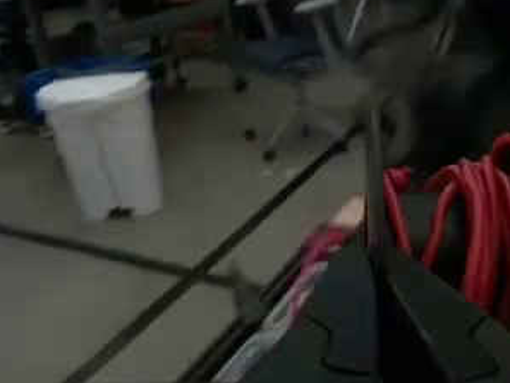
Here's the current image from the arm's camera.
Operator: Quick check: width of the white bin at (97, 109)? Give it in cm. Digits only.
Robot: 39.7
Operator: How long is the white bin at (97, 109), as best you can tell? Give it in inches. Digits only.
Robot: 24.4
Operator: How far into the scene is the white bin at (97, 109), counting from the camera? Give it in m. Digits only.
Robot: 2.282
